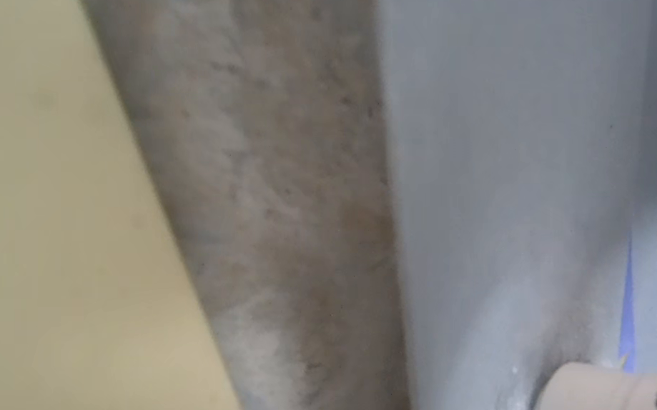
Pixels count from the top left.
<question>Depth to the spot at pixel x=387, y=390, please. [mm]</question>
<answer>The camera is 76 millimetres from the spot at pixel x=387, y=390.</answer>
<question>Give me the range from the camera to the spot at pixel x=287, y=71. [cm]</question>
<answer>7 centimetres, roughly.</answer>
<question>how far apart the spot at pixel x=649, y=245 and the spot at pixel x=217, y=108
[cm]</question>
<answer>roughly 9 centimetres</answer>
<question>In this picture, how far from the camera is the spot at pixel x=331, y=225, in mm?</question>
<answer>The camera is 71 millimetres from the spot at pixel x=331, y=225.</answer>
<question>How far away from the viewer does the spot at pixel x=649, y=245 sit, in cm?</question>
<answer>Its depth is about 10 centimetres.</answer>
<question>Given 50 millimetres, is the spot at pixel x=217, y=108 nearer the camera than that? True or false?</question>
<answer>false</answer>
